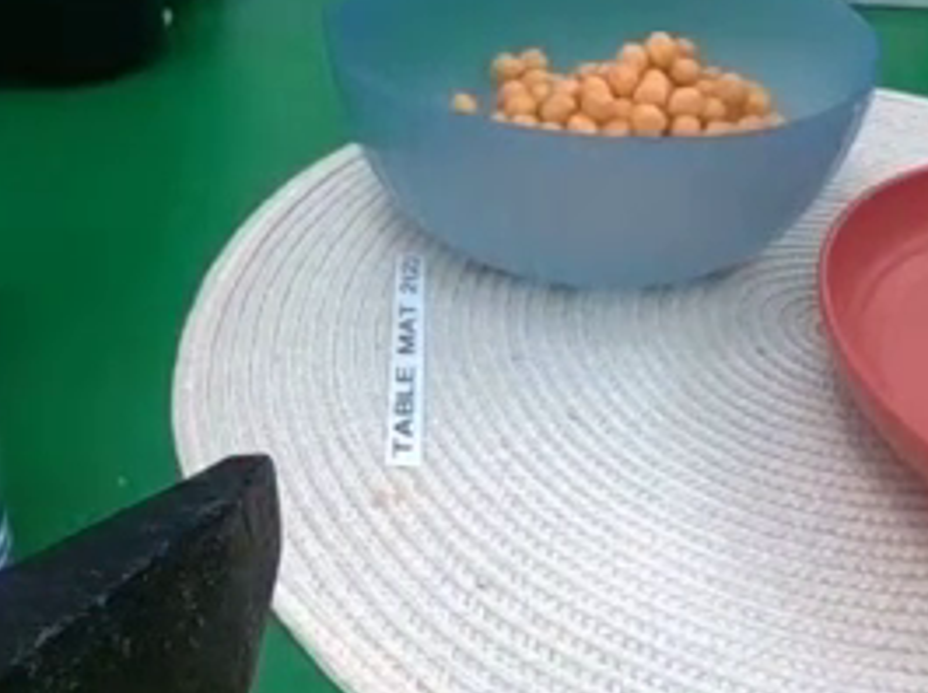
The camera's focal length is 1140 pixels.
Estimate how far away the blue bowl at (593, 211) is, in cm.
32.8
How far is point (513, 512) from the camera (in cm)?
27.4
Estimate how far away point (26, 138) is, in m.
0.42
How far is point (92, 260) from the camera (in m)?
0.36
